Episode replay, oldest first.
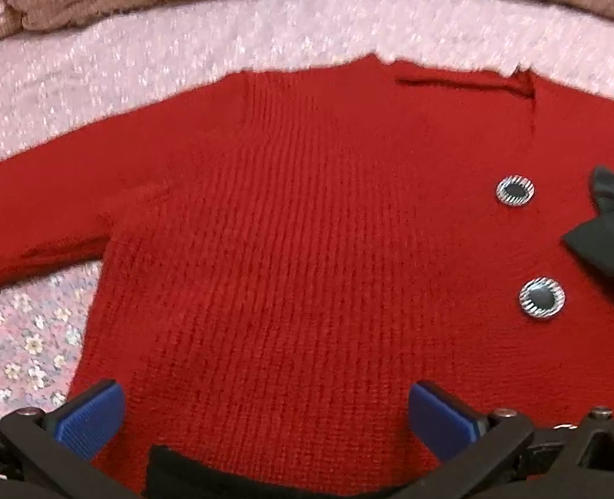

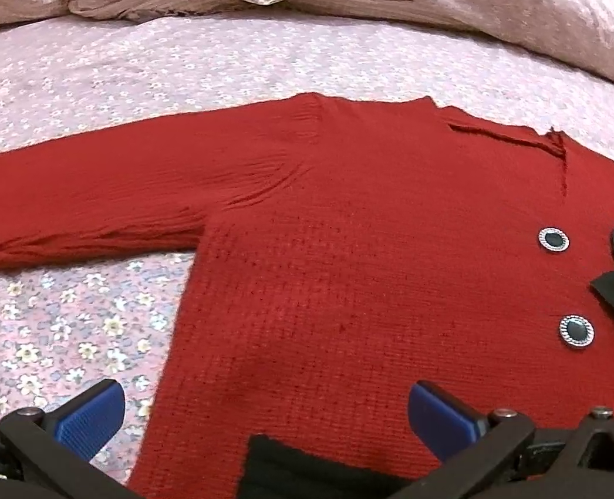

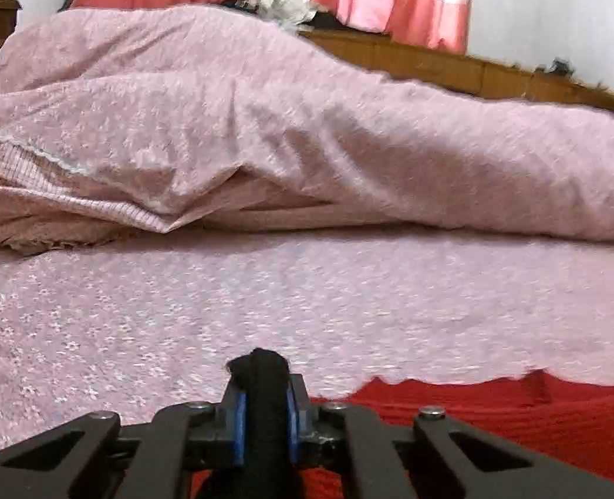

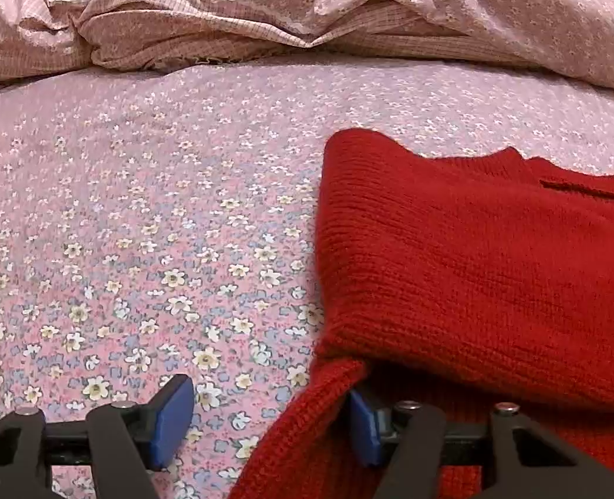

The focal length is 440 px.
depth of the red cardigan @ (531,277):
15.5 cm
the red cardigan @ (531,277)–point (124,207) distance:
23.1 cm
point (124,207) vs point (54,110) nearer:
Point (124,207)
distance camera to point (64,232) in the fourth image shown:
24.0 cm
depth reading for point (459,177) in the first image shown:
24.2 cm
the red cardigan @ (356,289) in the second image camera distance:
21.5 cm
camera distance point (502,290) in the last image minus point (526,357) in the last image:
2.6 cm
